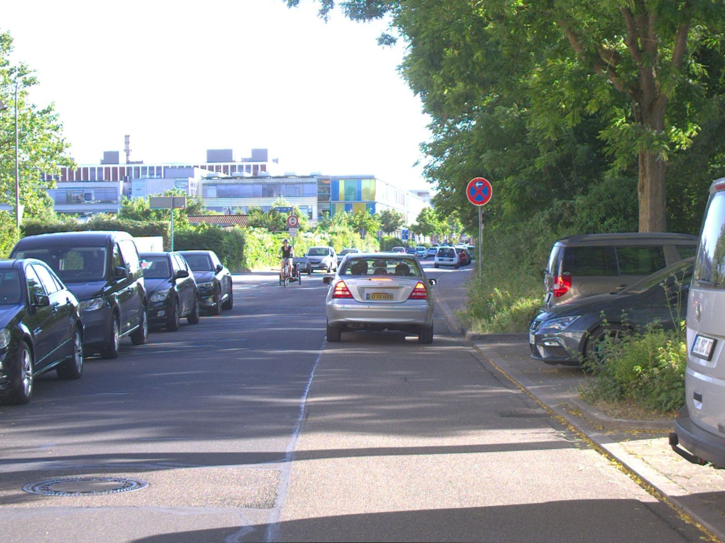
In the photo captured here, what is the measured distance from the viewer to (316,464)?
36.2 feet

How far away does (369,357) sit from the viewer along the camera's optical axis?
21.5 m

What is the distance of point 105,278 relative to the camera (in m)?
21.7

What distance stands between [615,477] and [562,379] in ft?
25.0

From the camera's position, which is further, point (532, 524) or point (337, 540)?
point (532, 524)

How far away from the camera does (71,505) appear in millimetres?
9190

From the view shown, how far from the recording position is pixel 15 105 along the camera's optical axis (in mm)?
69961

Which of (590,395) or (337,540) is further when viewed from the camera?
(590,395)

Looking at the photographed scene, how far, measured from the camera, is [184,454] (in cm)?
1130

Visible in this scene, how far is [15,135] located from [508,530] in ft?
206

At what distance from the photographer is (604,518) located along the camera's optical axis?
896 centimetres

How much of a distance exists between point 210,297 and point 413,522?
22.8 metres

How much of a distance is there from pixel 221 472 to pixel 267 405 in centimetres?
443

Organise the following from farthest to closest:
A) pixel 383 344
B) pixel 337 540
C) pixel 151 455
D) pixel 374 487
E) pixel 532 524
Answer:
1. pixel 383 344
2. pixel 151 455
3. pixel 374 487
4. pixel 532 524
5. pixel 337 540

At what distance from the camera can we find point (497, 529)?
28.3ft

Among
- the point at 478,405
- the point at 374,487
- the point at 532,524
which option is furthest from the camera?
the point at 478,405

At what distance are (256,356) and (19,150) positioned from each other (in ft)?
167

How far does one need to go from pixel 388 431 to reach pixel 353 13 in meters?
21.5

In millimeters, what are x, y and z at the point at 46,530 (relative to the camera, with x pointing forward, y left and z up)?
(8398, 1710, -1396)

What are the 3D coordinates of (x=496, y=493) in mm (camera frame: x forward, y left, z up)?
(9934, -860, -1410)

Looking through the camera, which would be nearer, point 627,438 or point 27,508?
point 27,508

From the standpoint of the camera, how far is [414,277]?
23489mm

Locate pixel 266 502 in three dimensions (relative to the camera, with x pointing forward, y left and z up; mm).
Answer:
(9379, 580, -1385)
